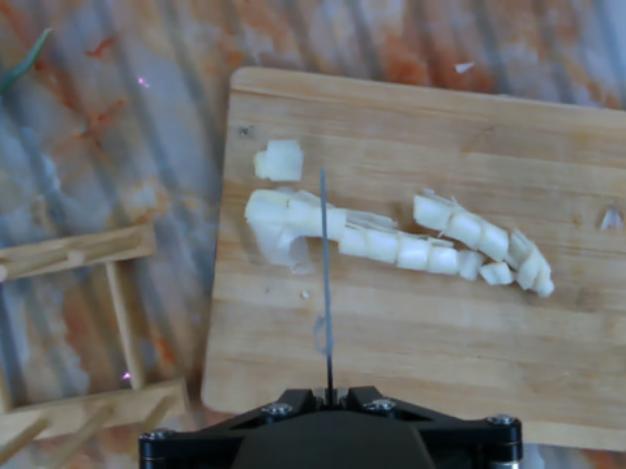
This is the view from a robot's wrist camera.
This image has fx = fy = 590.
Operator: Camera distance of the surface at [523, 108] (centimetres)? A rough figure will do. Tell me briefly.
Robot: The camera is 39 centimetres from the surface at [523, 108].
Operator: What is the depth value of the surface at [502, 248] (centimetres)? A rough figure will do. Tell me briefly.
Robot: About 38 centimetres.
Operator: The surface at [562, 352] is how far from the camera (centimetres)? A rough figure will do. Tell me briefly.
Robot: It's roughly 41 centimetres from the lens.
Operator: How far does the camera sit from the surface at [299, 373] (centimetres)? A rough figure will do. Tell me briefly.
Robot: 41 centimetres, roughly.
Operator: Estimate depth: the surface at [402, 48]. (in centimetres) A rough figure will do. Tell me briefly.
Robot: The depth is 40 centimetres.
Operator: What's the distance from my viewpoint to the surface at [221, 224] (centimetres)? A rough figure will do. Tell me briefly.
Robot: It's roughly 40 centimetres from the lens.
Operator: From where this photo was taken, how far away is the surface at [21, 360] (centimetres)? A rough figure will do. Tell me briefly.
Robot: The depth is 43 centimetres.
